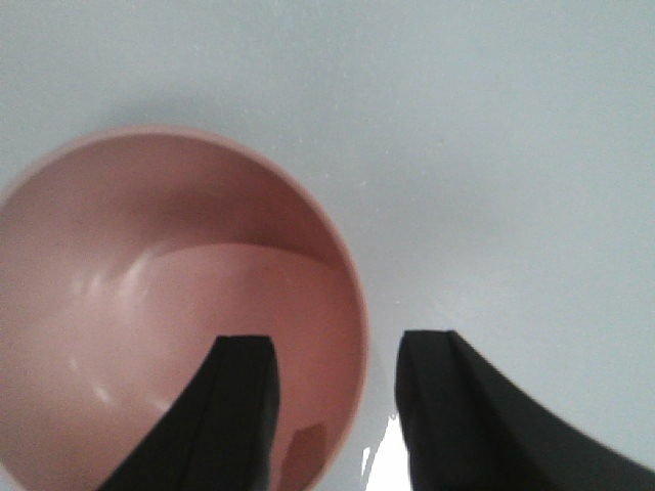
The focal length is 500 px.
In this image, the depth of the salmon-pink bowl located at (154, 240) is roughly twenty centimetres.
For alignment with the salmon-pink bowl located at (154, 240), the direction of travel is left.
